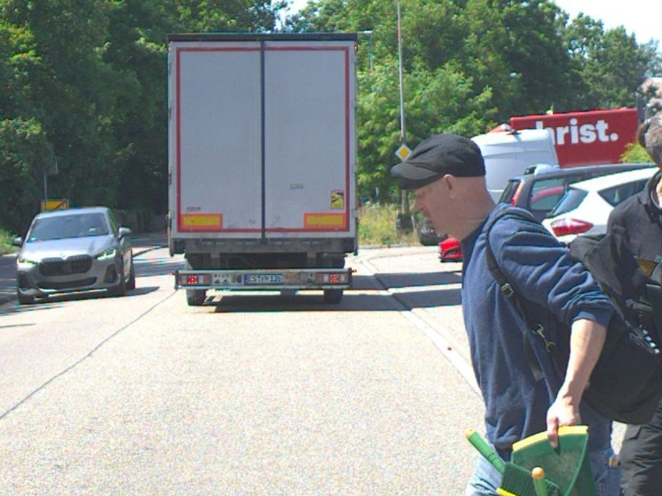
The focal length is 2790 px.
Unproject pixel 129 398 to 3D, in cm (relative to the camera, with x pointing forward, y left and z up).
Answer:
(2120, 153, -114)

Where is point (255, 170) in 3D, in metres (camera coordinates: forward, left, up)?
(37.27, 1.02, 1.03)

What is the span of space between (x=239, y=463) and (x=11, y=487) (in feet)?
5.67

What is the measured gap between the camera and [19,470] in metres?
15.9

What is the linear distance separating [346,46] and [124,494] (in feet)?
75.7

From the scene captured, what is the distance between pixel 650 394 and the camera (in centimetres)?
717

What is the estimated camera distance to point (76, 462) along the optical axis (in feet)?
53.9

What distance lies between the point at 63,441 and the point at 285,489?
3145mm

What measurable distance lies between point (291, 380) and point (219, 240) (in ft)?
48.0

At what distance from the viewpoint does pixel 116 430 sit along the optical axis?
721 inches

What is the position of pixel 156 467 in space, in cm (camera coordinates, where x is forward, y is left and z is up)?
(1604, 100, -126)

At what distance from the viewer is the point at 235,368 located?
24.5m

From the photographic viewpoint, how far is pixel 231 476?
15.5 m

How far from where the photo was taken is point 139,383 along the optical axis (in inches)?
895

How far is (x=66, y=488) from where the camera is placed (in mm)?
15047

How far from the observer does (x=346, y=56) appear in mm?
37238
